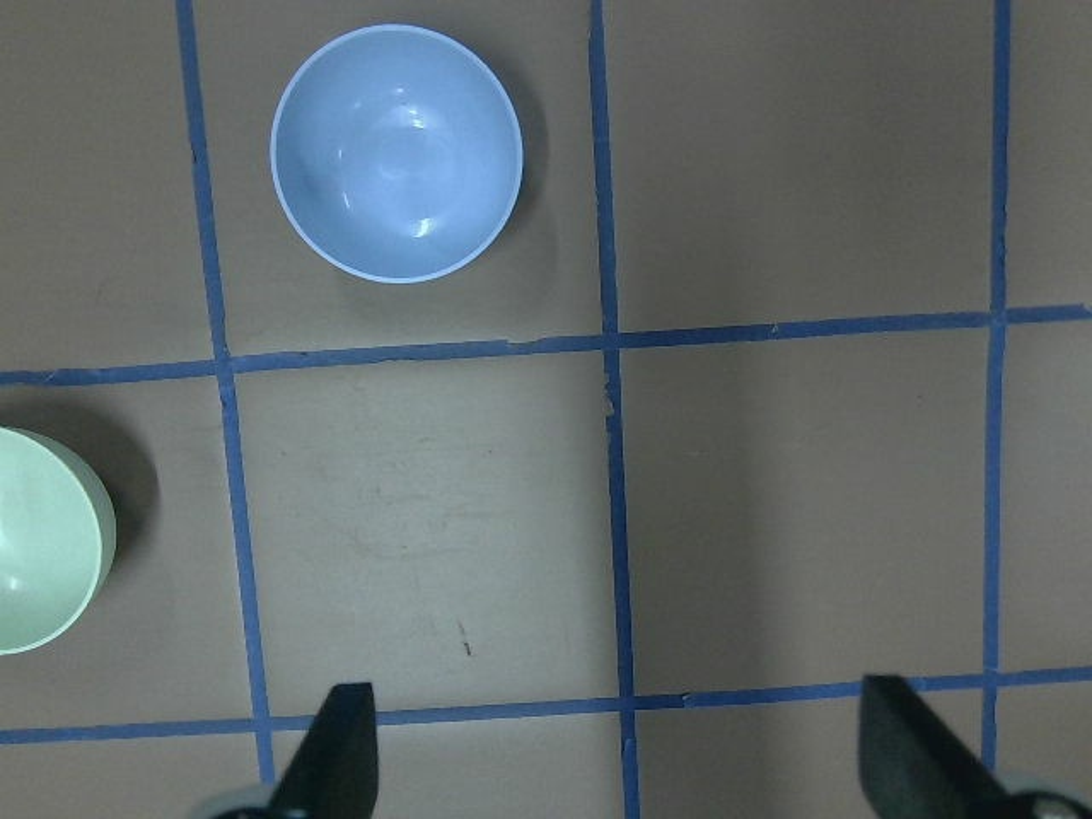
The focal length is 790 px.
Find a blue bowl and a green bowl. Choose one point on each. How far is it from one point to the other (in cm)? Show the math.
Blue bowl: at (396, 149), depth ~ 46.6 cm
Green bowl: at (58, 529), depth ~ 50.1 cm
Gap in the image plane ~ 31.9 cm
Depth gap = 50.1 - 46.6 = 3.5 cm
Total distance = sqrt(gap in the image plane**2 + depth gap**2) = sqrt(31.9**2 + 3.5**2) = 32.1 cm
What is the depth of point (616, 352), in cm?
49.5
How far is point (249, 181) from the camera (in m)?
0.481
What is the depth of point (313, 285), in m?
0.489
